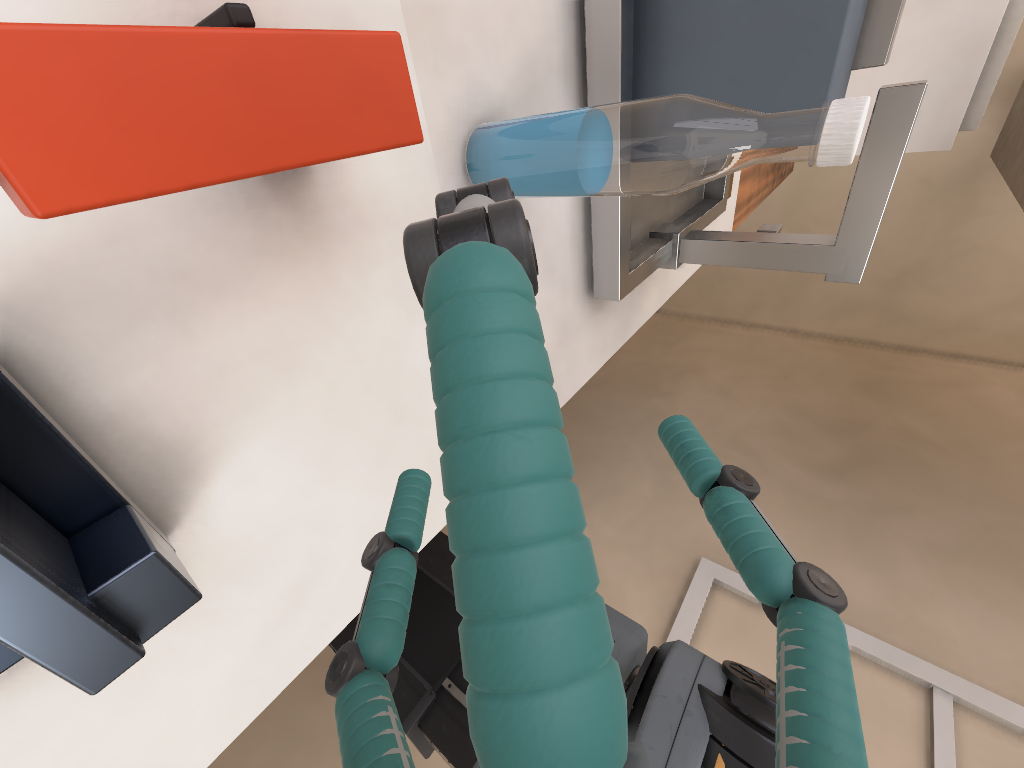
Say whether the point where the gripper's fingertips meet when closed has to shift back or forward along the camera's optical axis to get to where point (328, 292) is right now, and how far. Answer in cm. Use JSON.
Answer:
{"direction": "forward", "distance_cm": 11.4}

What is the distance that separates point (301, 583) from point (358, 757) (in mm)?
276

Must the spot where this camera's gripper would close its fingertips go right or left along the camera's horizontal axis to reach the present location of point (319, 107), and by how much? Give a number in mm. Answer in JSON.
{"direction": "left", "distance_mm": 84}

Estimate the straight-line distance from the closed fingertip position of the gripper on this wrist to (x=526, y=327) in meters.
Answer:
0.125

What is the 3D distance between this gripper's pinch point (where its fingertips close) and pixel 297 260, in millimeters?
193

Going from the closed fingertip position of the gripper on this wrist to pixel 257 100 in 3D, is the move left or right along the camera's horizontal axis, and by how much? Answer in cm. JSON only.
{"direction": "left", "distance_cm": 9.9}

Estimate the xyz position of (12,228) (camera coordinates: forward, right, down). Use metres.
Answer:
(0.175, -0.213, -0.066)

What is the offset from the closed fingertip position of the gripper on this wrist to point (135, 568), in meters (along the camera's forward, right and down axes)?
(0.004, -0.171, 0.078)

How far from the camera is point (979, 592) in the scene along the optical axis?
52.33 inches

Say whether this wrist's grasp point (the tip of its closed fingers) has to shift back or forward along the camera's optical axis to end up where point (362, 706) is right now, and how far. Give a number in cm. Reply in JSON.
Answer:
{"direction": "back", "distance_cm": 6.3}

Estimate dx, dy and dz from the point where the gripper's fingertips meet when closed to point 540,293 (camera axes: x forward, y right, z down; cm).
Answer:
(31.9, 2.8, -11.2)

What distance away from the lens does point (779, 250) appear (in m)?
0.583

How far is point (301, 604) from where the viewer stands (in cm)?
33.7

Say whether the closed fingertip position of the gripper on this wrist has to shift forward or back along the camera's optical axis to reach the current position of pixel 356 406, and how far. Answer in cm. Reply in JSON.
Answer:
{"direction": "forward", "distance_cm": 15.6}

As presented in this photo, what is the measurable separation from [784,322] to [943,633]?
1.989 meters

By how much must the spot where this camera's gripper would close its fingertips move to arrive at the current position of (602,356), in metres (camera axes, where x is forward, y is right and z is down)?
(0.504, 0.143, -0.049)

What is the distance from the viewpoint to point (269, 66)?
0.150m

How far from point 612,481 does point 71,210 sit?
1.966 m

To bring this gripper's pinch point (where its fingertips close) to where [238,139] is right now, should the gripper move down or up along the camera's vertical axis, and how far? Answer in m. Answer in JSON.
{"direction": "up", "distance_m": 0.091}

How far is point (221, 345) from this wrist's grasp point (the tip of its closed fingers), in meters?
0.196
